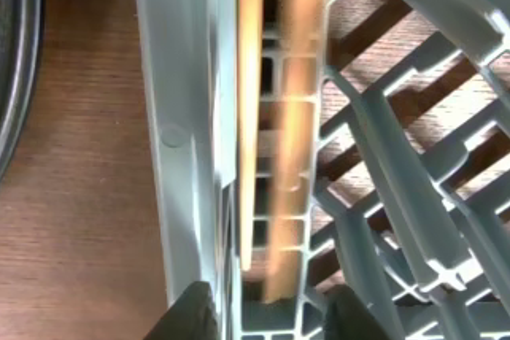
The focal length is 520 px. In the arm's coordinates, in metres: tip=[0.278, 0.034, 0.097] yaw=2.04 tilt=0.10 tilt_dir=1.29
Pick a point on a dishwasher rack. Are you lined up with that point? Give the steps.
Dishwasher rack: at (180, 75)
Spot straight below the gripper: (243, 105)
Error right in the image ≈ -0.012 m
Error up in the image ≈ 0.043 m
Image right, in the arm's axes = (cos(yaw), sin(yaw)) = (cos(2.04), sin(2.04)) = (-0.452, 0.892)
Image up, in the arm's axes = (-sin(yaw), cos(yaw)) = (-0.892, -0.452)
Move = error right · image right + error up · image up = -0.012 · (-0.452, 0.892) + 0.043 · (-0.892, -0.452) = (-0.033, -0.030) m
Goal = tip + move = (0.278, 0.034) + (-0.033, -0.030) = (0.245, 0.004) m
Length of the move = √((-0.033)² + (-0.030)²) = 0.045 m
Lined up (within 0.02 m)? 0.045 ≥ 0.02, so no
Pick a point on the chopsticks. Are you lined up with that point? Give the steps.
Chopsticks: at (289, 75)
Spot straight below the gripper: (243, 105)
Error right in the image ≈ 0.016 m
Error up in the image ≈ 0.008 m
Image right, in the arm's axes = (cos(yaw), sin(yaw)) = (cos(2.04), sin(2.04)) = (-0.452, 0.892)
Image up, in the arm's axes = (-sin(yaw), cos(yaw)) = (-0.892, -0.452)
Move = error right · image right + error up · image up = 0.016 · (-0.452, 0.892) + 0.008 · (-0.892, -0.452) = (-0.014, 0.011) m
Goal = tip + move = (0.278, 0.034) + (-0.014, 0.011) = (0.264, 0.045) m
Length of the move = √((-0.014)² + 0.011²) = 0.018 m
Lined up (within 0.02 m)? 0.018 < 0.02, so yes
